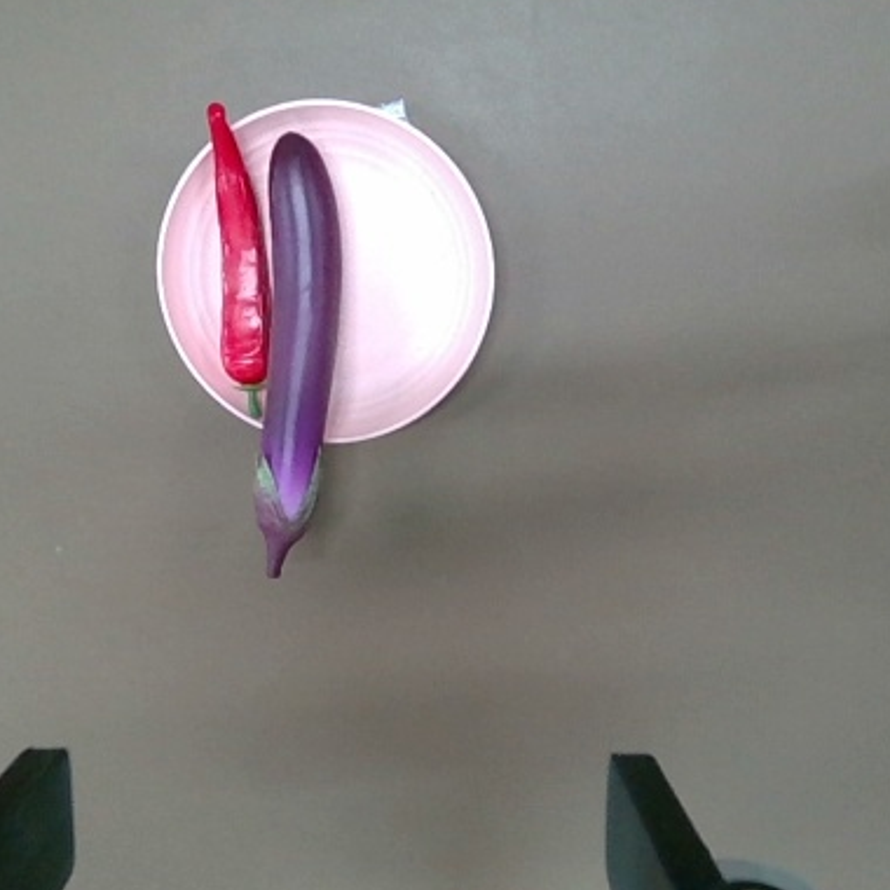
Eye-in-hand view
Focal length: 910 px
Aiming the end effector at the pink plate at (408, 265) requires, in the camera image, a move up.
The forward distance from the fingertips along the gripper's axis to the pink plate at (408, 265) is thirty-nine centimetres.
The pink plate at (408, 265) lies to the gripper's right.
